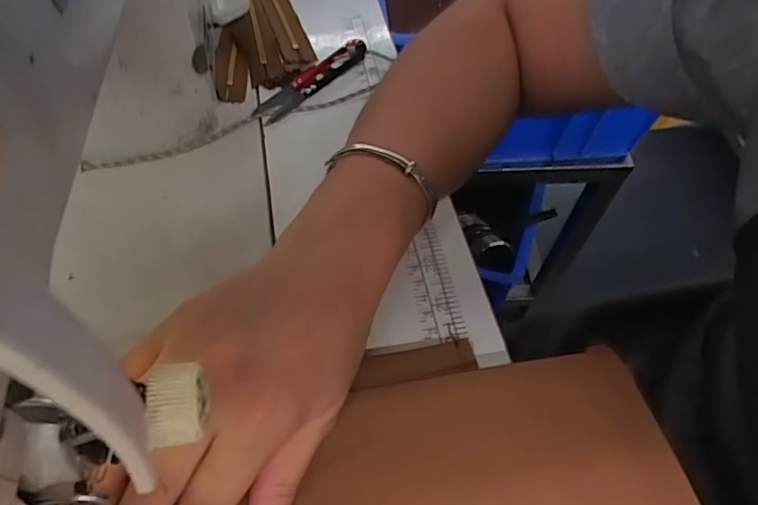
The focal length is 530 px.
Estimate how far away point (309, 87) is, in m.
0.388
